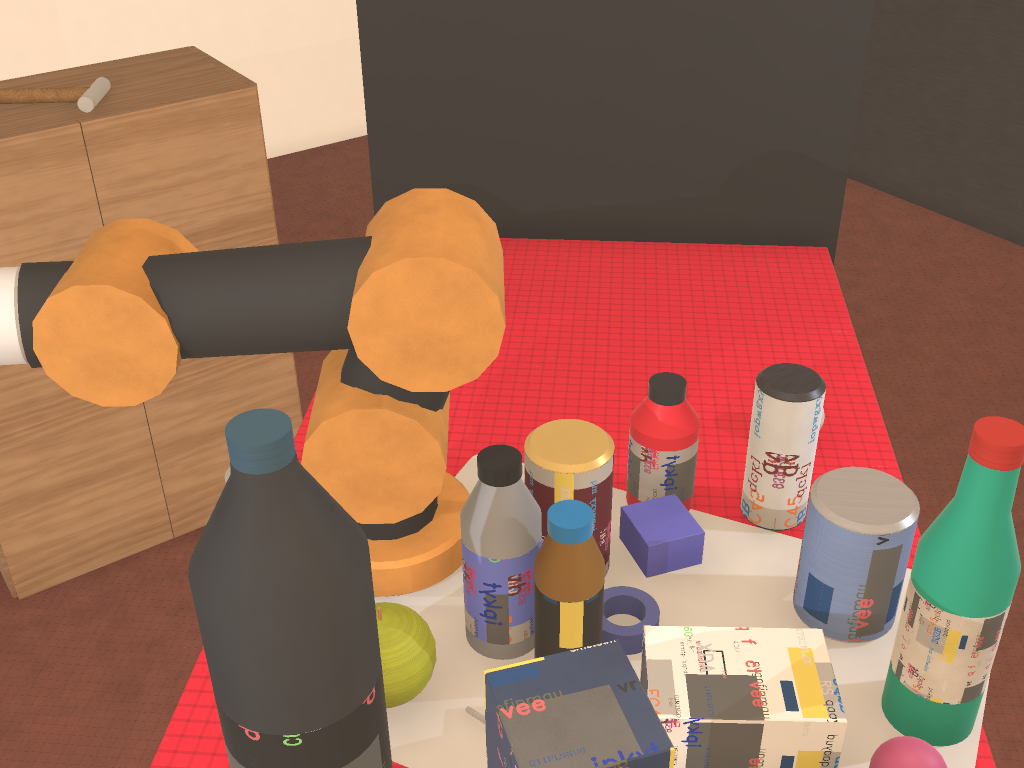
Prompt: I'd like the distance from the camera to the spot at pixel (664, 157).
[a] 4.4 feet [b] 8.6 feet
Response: [a] 4.4 feet

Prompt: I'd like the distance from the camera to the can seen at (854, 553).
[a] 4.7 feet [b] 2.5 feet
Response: [b] 2.5 feet

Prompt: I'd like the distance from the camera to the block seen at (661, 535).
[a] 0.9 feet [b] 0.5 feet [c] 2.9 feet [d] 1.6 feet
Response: [c] 2.9 feet

